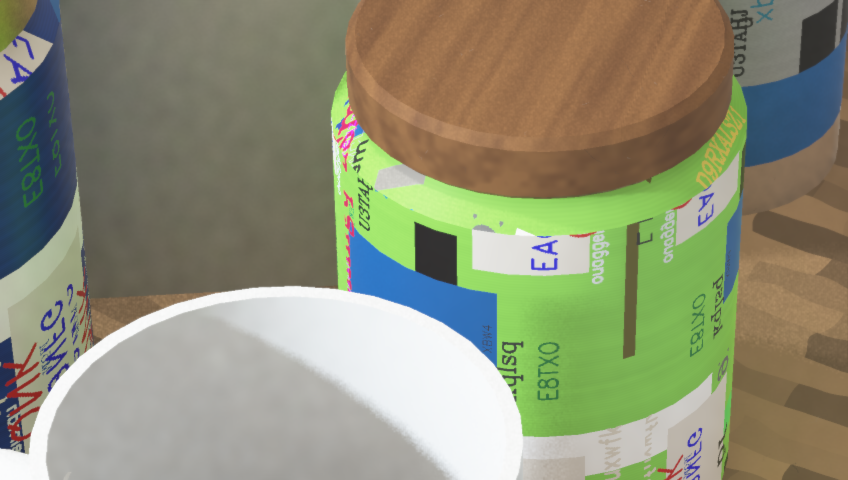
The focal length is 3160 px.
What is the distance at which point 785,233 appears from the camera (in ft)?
2.57

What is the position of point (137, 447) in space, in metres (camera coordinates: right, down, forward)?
(-0.055, 0.040, 0.602)

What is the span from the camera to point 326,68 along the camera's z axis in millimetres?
730

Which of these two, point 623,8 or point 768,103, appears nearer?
point 623,8

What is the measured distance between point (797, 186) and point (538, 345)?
0.555ft

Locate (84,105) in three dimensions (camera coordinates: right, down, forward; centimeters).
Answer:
(-7.9, -3.1, 73.1)

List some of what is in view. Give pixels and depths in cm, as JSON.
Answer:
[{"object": "jar", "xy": [557, 211], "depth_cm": 62.5}]

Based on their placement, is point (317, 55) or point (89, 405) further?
point (317, 55)

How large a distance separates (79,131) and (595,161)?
163 millimetres

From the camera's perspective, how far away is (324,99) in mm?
735

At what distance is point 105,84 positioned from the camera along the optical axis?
728 mm

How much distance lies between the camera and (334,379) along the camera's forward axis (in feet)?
1.99

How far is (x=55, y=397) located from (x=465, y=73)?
0.12 meters

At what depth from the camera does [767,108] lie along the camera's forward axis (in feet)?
2.53

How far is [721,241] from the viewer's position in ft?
2.14

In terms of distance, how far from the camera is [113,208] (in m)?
0.75

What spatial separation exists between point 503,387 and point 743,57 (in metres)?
0.21
